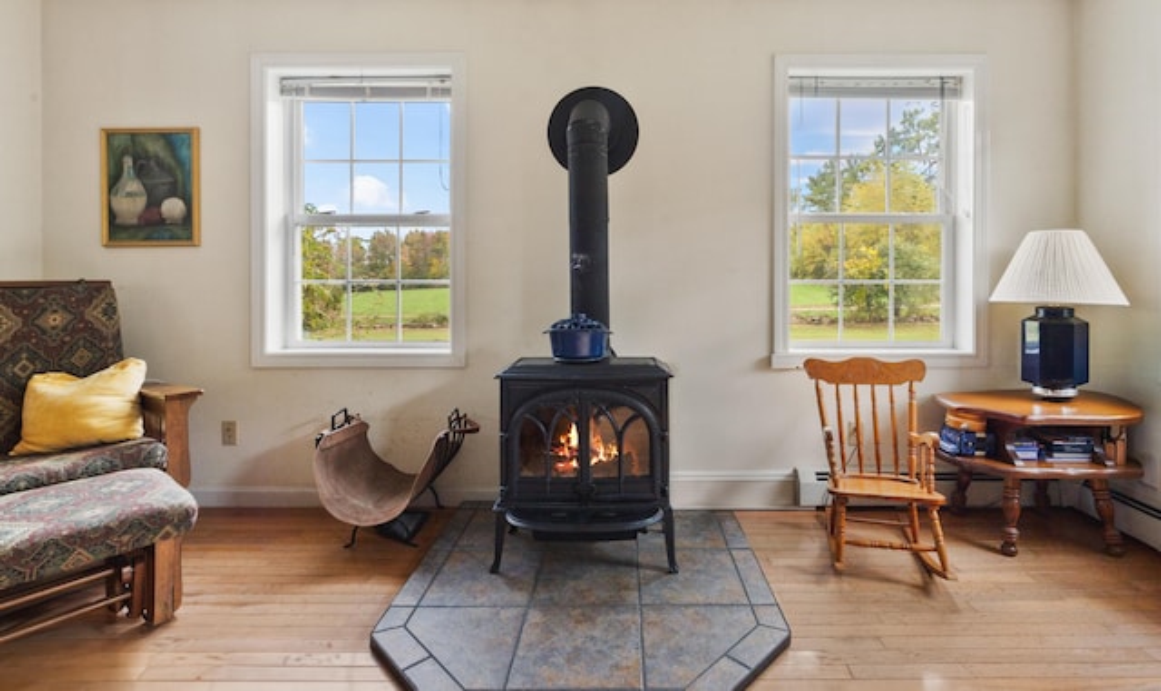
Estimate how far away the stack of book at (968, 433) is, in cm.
240.6
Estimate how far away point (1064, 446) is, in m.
2.309
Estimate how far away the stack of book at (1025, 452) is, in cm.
230.5
